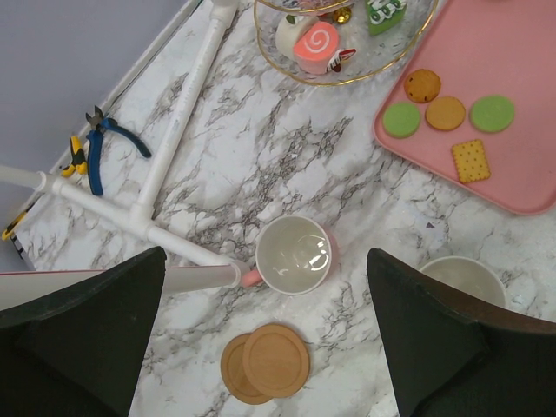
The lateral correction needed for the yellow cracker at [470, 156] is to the right.
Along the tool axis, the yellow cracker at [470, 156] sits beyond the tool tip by 22 cm.
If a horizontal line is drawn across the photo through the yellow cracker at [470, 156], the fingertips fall below it.
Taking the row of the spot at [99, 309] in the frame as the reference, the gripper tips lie above it.
